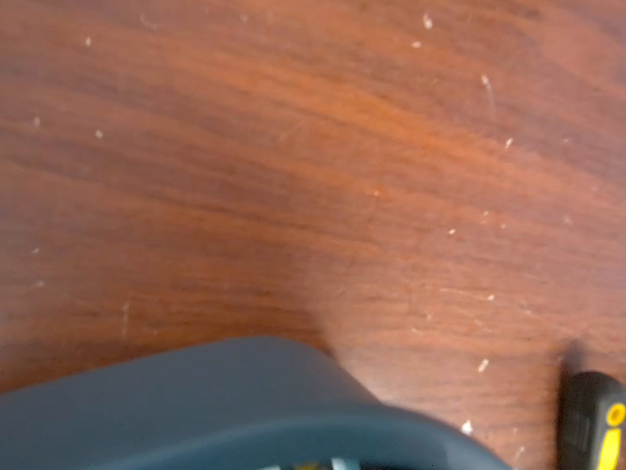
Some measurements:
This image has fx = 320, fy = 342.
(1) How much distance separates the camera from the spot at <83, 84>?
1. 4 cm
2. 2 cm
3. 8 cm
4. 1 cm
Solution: 3. 8 cm
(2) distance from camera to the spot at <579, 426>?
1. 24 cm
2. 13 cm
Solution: 2. 13 cm
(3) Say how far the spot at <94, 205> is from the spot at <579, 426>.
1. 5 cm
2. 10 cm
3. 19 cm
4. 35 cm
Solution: 3. 19 cm
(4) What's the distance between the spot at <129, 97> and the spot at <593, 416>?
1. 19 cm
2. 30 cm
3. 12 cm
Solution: 1. 19 cm
